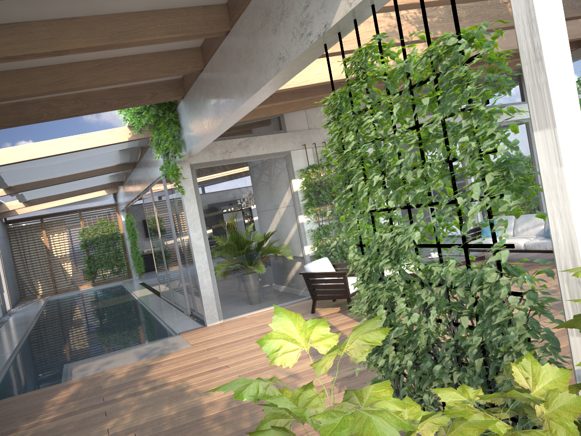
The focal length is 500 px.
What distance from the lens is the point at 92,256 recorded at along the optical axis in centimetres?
1994

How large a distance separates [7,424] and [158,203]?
239 inches

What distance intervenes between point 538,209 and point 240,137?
7014mm

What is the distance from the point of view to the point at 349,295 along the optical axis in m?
7.36

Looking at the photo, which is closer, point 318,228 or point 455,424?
point 455,424

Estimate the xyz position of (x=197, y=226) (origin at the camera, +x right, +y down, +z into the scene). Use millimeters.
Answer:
(-1523, 134, 8211)

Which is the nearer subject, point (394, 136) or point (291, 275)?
point (394, 136)

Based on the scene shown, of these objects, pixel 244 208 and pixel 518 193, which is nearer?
pixel 518 193

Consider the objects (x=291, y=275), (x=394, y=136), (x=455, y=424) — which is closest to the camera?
(x=455, y=424)

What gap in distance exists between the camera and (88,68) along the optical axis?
5323mm

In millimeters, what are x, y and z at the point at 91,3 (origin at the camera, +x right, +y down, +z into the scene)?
(-1609, -1738, 4072)

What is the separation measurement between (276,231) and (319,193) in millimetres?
1003

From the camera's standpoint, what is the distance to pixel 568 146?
1859mm

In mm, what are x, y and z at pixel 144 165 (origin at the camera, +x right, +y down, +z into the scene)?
(-3334, -1198, 11482)

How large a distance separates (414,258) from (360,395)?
6.32 ft

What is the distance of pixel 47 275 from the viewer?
20.0m

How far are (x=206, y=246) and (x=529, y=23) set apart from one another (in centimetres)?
688

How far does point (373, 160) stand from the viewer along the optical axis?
10.1ft

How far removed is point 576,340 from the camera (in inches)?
76.6

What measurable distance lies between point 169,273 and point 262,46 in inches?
304

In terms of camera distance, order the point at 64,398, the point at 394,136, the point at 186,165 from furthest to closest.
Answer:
the point at 186,165 → the point at 64,398 → the point at 394,136

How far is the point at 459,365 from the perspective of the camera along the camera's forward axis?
8.83 feet

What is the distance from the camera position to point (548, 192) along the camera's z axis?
194 centimetres
